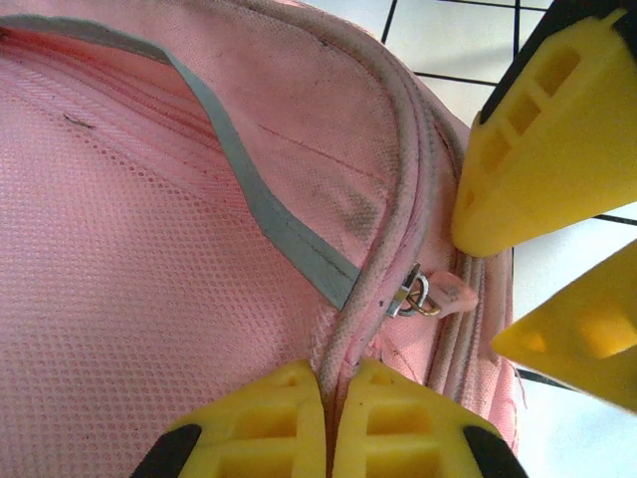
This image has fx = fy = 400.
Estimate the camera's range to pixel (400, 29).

31.5cm from the camera.

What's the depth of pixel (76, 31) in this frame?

About 17.4cm from the camera.

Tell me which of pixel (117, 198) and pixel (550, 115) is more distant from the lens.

I think pixel (117, 198).

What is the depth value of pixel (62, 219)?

It's about 15.2cm away.

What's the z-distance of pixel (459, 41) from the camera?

About 30.5cm from the camera.

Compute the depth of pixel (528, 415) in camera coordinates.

Roughly 17.4cm from the viewpoint.

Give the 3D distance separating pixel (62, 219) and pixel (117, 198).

Roughly 2.2cm in a straight line.

